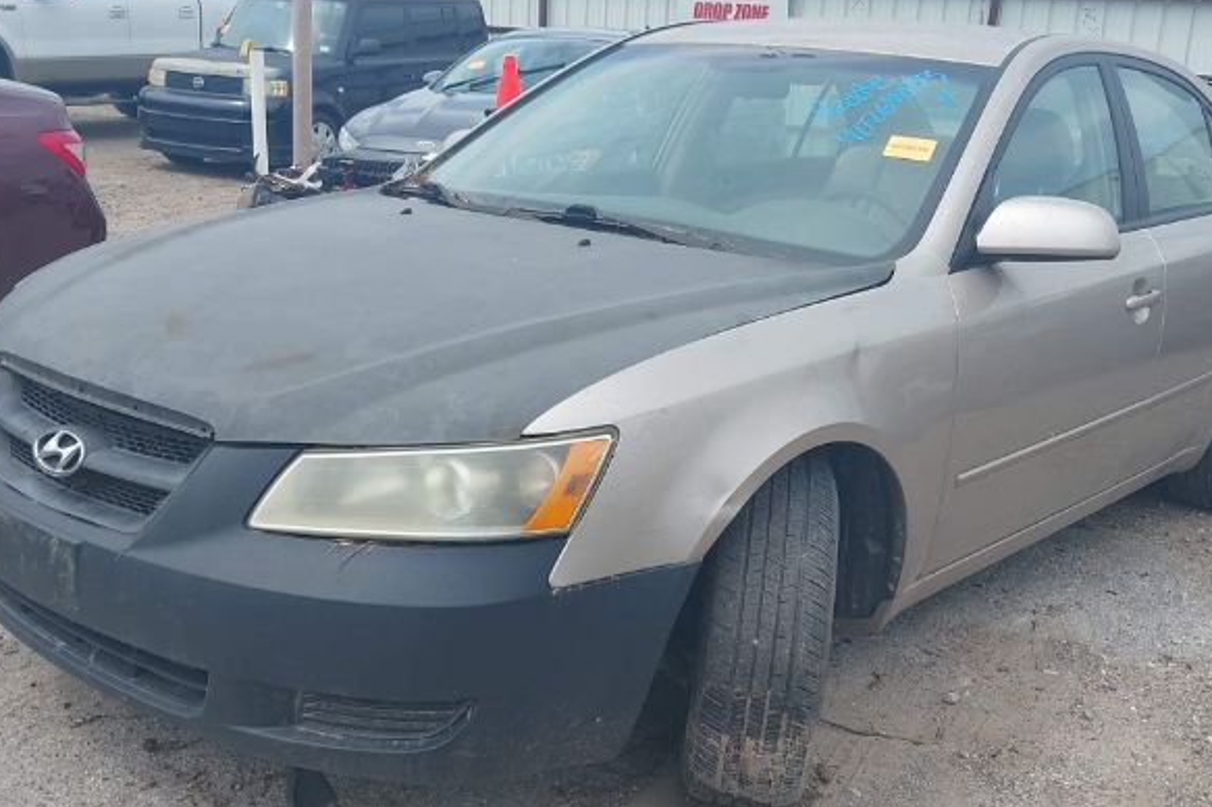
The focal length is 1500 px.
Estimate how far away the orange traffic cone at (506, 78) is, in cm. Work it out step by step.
Opposite edges: (508, 53), (504, 108)
Real size ≈ 39.6 cm
Size in pixels = √((508 - 504)² + (108 - 53)²) = 55 px
Depth = focal length × real size / size in pixels = 1500 × 39.6 / 55 = 1080.0 cm
